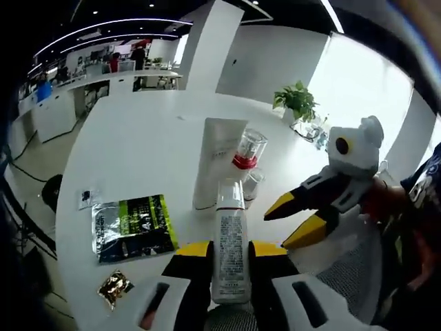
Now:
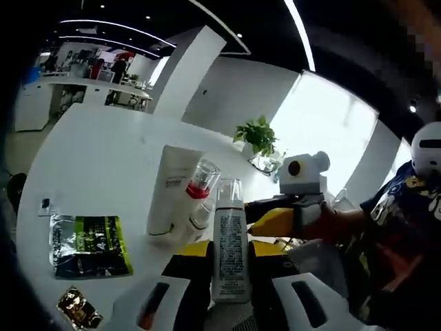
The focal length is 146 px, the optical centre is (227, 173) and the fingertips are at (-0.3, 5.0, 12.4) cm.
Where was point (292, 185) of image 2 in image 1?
[342, 161]
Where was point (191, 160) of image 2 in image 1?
[235, 130]
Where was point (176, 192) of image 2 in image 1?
[222, 164]
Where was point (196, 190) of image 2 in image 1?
[243, 160]
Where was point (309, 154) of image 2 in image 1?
[355, 128]
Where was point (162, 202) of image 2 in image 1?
[208, 176]
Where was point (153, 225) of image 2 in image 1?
[199, 199]
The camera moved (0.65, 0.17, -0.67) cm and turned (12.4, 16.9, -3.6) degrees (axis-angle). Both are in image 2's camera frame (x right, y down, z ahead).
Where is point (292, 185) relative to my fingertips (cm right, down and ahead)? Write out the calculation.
Match in image 1: (342, 161)
Lens distortion: too large to triangulate
Depth by eye ≈ 21.2 cm
Right of the camera ≈ 10.3 cm
Down from the camera ≈ 1.8 cm
Offset = (right, down, depth) - fingertips = (10.3, 1.8, 21.2) - (-0.3, 5.0, 12.4) = (10.6, -3.2, 8.8) cm
Between the fingers? no
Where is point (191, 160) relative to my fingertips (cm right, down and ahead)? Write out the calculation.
Match in image 1: (235, 130)
Lens distortion: small
Corrected for the turn = (235, 130) rotated by (-12.4, -16.9, 3.6) degrees = (193, 162)
Disparity in x = 193 - 191 = 2 px, too small to triangulate
Depth by eye ≈ 17.8 cm
Right of the camera ≈ -4.5 cm
Down from the camera ≈ -1.7 cm
Offset = (right, down, depth) - fingertips = (-4.5, -1.7, 17.8) - (-0.3, 5.0, 12.4) = (-4.2, -6.7, 5.4) cm
Between the fingers? no
